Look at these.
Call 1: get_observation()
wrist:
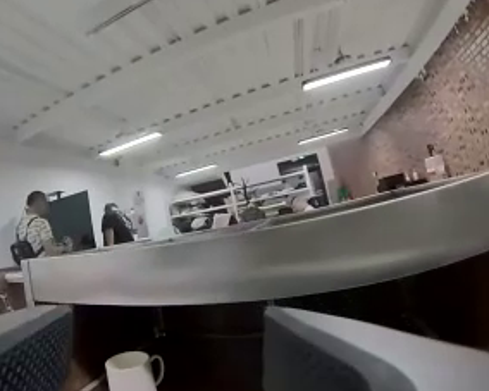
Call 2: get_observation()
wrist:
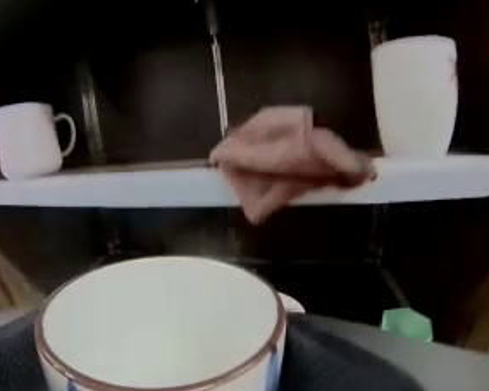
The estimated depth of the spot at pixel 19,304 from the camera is 0.38 m.
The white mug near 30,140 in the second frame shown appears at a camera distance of 0.25 m.
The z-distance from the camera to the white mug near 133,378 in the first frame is 0.38 m.
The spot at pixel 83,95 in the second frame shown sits 0.57 m from the camera.
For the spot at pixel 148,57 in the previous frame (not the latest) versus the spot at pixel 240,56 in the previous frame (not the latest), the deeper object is the spot at pixel 240,56 in the previous frame (not the latest).
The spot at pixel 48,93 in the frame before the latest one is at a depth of 2.36 m.
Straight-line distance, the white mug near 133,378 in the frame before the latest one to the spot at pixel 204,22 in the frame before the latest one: 2.71 m.
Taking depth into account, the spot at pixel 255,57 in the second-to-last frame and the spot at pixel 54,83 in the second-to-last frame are 2.50 m apart.
